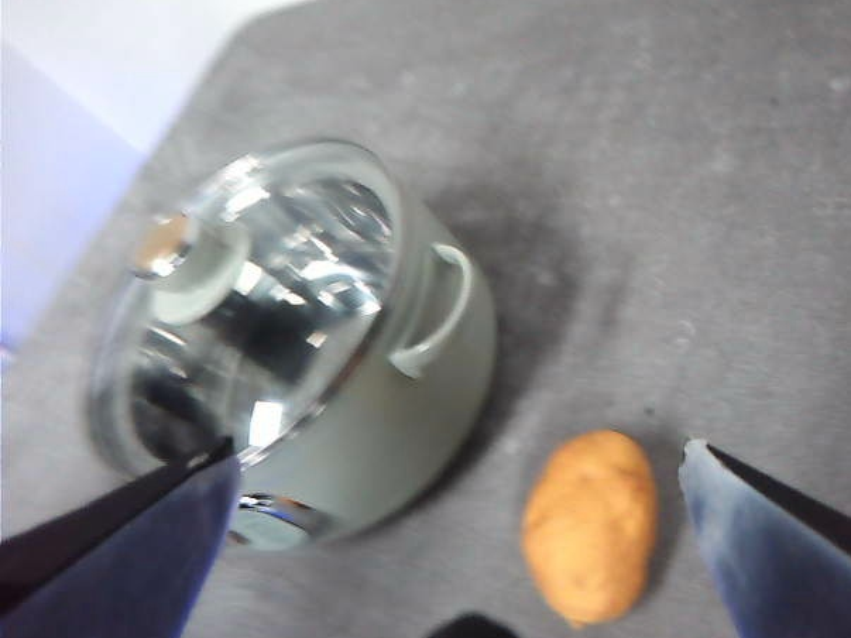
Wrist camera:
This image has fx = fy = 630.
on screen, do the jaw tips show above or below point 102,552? Above.
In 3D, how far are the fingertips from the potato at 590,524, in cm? 19.6 cm.
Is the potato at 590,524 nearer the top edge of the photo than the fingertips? No.
